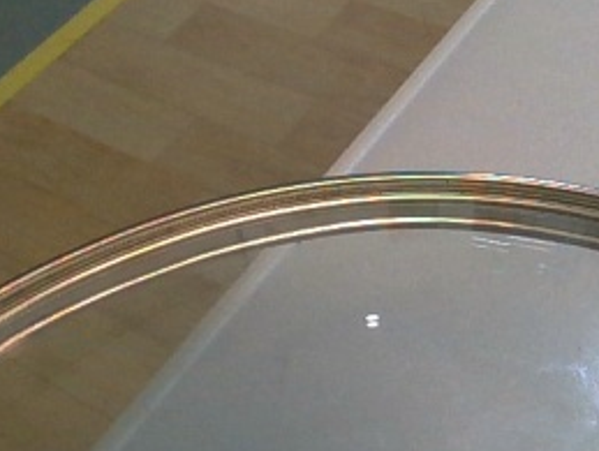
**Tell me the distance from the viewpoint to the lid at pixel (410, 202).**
The distance between the lens and the lid at pixel (410, 202) is 0.18 meters.

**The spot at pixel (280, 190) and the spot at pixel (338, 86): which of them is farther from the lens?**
When the spot at pixel (280, 190) and the spot at pixel (338, 86) are compared by camera distance, the farther is the spot at pixel (338, 86).

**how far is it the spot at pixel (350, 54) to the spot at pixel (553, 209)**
From the spot at pixel (350, 54) to the spot at pixel (553, 209) it is 1.53 meters.

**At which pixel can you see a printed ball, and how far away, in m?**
This photo doesn't show any printed ball.

